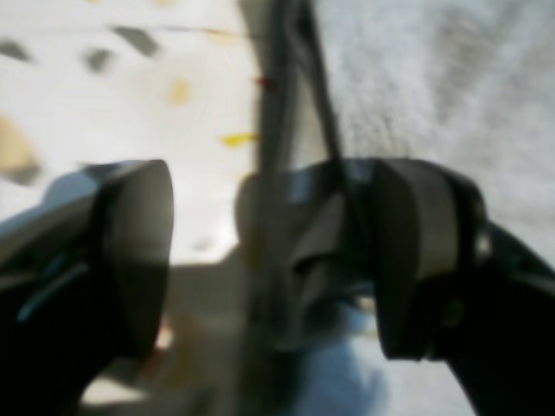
[INFO] Euclidean the point at <87, 0>–the point at <294, 170> (cm): 6.1
[INFO] estimated depth of the point at <79, 52> (cm): 10.8
[INFO] the point at <96, 53>–the point at <51, 116> distance (cm): 1.8
[INFO] estimated depth of the point at <96, 53> (cm): 10.9
[INFO] the point at <42, 1> / the point at <182, 62> distance (cm): 3.2
